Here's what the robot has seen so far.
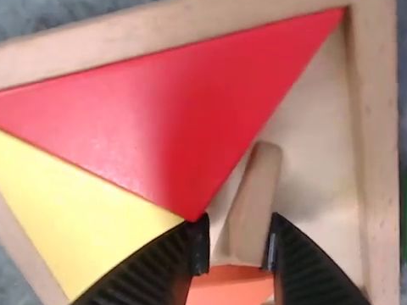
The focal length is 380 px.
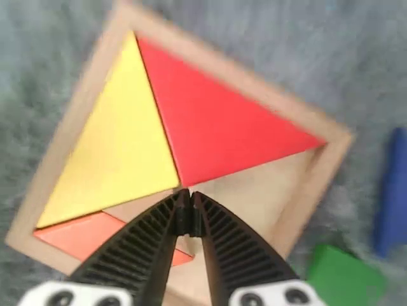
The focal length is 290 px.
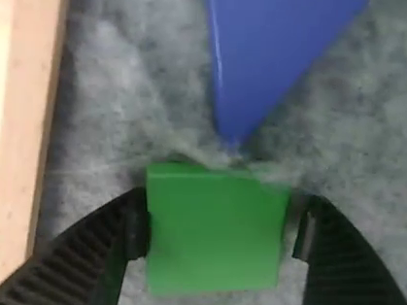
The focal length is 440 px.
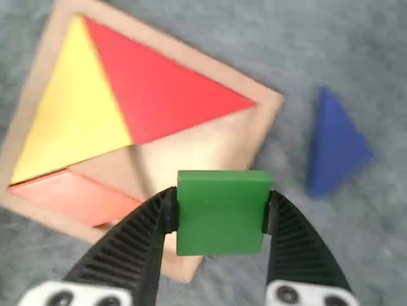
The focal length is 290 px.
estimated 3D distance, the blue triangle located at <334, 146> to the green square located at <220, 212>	82 millimetres
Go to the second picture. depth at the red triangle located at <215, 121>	134 millimetres
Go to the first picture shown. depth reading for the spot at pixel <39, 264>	134 millimetres
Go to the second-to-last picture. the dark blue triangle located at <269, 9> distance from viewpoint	101 millimetres
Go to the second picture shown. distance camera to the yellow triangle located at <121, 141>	134 millimetres
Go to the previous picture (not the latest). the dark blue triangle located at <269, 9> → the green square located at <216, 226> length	59 millimetres
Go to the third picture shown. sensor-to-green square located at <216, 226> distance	124 millimetres
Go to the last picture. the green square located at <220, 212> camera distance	122 millimetres
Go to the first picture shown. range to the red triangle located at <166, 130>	106 millimetres
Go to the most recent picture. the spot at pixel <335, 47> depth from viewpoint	162 millimetres
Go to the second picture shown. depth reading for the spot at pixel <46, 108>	140 millimetres
